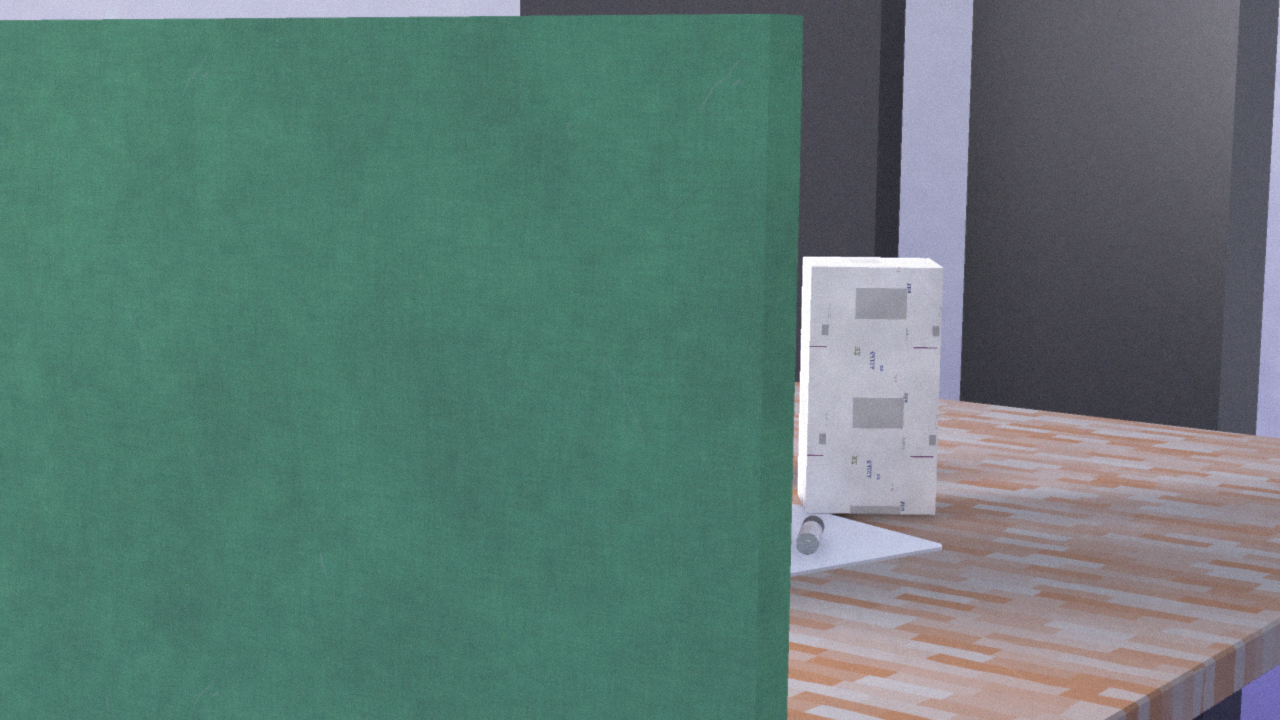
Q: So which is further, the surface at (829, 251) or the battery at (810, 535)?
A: the surface at (829, 251)
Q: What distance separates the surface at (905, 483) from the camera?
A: 1.38 metres
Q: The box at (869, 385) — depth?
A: 1.38 metres
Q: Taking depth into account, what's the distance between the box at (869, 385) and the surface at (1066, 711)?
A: 0.44 metres
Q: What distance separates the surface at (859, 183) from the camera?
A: 2.96 metres
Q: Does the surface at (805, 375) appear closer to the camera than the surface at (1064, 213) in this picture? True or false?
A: true
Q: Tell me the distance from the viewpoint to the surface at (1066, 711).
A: 0.97 metres
